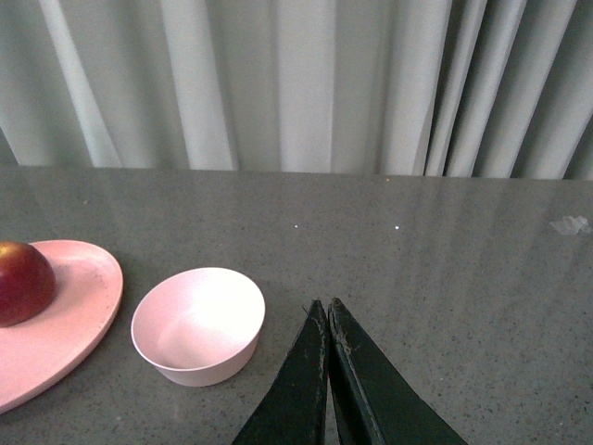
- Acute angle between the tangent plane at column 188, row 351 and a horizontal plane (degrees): 2
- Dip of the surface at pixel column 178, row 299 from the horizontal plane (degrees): 67
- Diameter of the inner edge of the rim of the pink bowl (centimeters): 11.7
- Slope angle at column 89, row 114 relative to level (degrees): 85
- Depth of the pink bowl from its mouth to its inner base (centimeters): 3.8
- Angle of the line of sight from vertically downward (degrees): 57
